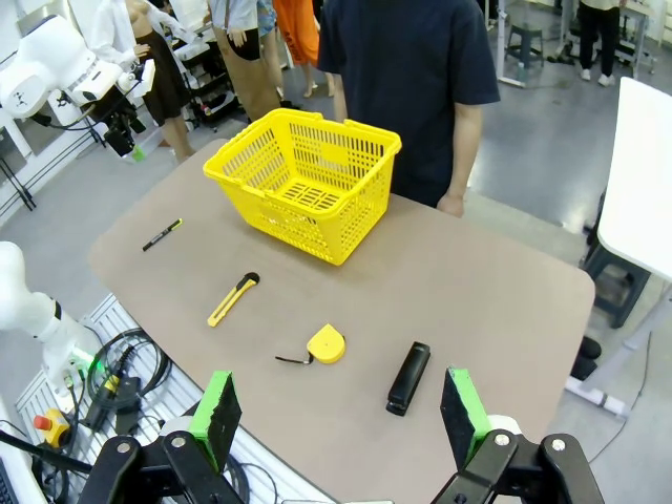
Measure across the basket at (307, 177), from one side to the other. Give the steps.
True span ≈ 27.8 cm
Edge pixels: (272, 236), (327, 121)
Span in pixels = √((327 - 272)² + (236 - 121)²) = 127 px
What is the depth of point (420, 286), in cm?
71.1
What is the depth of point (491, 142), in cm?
245.5
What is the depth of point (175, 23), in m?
2.019
